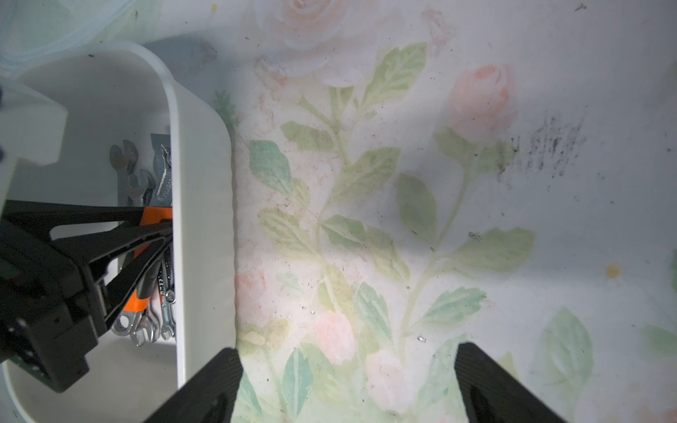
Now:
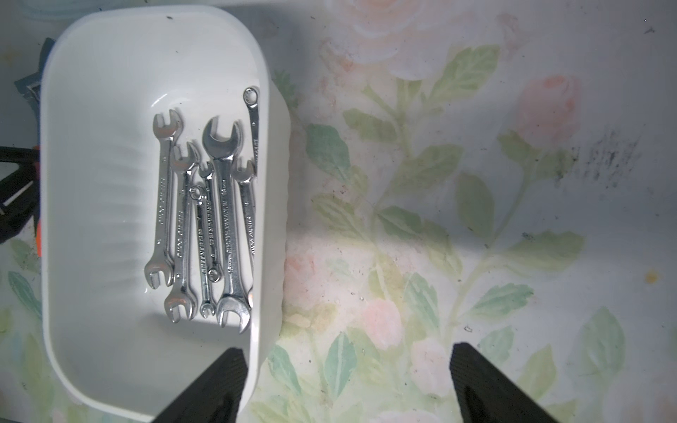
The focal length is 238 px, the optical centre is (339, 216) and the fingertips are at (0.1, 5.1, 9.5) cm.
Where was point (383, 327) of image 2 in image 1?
[336, 341]
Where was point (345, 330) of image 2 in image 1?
[299, 345]
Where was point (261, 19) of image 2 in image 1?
[200, 45]
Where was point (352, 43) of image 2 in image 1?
[284, 57]
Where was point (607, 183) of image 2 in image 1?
[552, 172]
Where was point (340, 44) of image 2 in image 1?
[273, 60]
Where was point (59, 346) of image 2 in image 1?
[21, 387]
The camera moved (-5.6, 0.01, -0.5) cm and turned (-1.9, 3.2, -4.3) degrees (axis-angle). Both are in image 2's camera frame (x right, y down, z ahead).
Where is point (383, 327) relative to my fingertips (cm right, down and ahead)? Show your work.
Same point in image 1: (336, 341)
Lens distortion: small
Corrected for the turn = (336, 341) rotated by (1.9, -3.2, 4.3) degrees = (314, 330)
Parallax in x = 314 - 383 = -69 px
Pixels from centre = 314 - 339 = -25 px
Depth = (focal length * move right - pixels from centre * move ahead) / parallax = (238 * (-5.6) - (-25) * (-0.5)) / (-69) = (-1332.8 - 12.5) / (-69) = -1345.3 / (-69) = 19.5 cm
Right of the camera: about 3.5 cm
Down from the camera: about 8.4 cm
Offset = (right, down, depth) - fingertips = (3.5, 8.4, 19.5) - (0.1, 5.1, 9.5) = (3.4, 3.3, 10.0) cm
If I closed now, would that point be between the fingertips? no
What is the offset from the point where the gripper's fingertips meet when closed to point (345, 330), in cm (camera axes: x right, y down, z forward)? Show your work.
Same point in image 1: (299, 345)
Lens distortion: small
Corrected for the turn = (299, 345) rotated by (1.9, -3.2, 4.3) degrees = (277, 333)
Parallax in x = 277 - 345 = -68 px
Pixels from centre = 277 - 339 = -62 px
Depth = (focal length * move right - pixels from centre * move ahead) / parallax = (238 * (-5.6) - (-62) * (-0.5)) / (-68) = (-1332.8 - 31) / (-68) = -1363.8 / (-68) = 20.1 cm
Right of the camera: about 0.4 cm
Down from the camera: about 8.9 cm
Offset = (right, down, depth) - fingertips = (0.4, 8.9, 20.1) - (0.1, 5.1, 9.5) = (0.3, 3.8, 10.6) cm
If I closed now, would that point be between the fingertips? no
